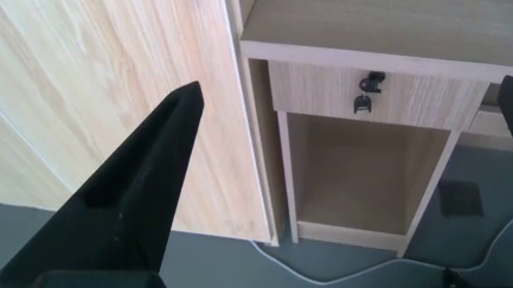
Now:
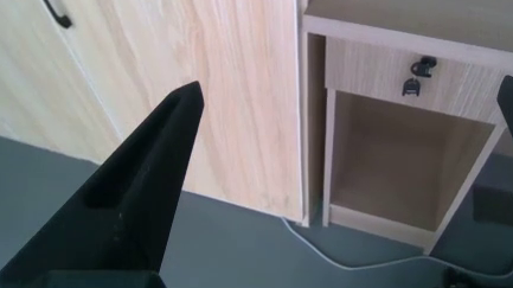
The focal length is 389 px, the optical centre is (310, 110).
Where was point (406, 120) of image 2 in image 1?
[366, 124]
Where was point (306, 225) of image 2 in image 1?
[275, 245]
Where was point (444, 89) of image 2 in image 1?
[396, 102]
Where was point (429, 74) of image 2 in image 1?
[379, 89]
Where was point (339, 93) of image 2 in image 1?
[290, 114]
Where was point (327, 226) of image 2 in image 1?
[297, 243]
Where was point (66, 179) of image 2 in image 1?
[9, 230]
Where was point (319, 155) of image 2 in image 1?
[279, 175]
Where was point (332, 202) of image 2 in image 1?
[299, 219]
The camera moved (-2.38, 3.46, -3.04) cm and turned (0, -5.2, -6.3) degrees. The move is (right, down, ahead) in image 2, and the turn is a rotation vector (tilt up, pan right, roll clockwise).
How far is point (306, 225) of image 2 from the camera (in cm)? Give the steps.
In image 1: (275, 245)
Lens distortion: small
Corrected for the turn = (275, 245) rotated by (0, 5.2, 6.3) degrees = (296, 242)
Shift in y = 242 - 225 = 17 px
Pixels from centre = 242 - 110 = 132 px
Depth = (focal length * move down - pixels from centre * move ahead) / shift = (389 * 3.46 - 132 * (-3.04)) / 17 = (1345.94 - (-401.28)) / 17 = 1747.22 / 17 = 102.8 cm
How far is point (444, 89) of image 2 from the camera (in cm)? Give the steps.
In image 1: (396, 102)
Lens distortion: small
Corrected for the turn = (396, 102) rotated by (0, 5.2, 6.3) degrees = (434, 113)
Shift in y = 113 - 89 = 24 px
Pixels from centre = 113 - 110 = 3 px
Depth = (focal length * move down - pixels from centre * move ahead) / shift = (389 * 3.46 - 3 * (-3.04)) / 24 = (1345.94 - (-9.12)) / 24 = 1355.06 / 24 = 56.5 cm
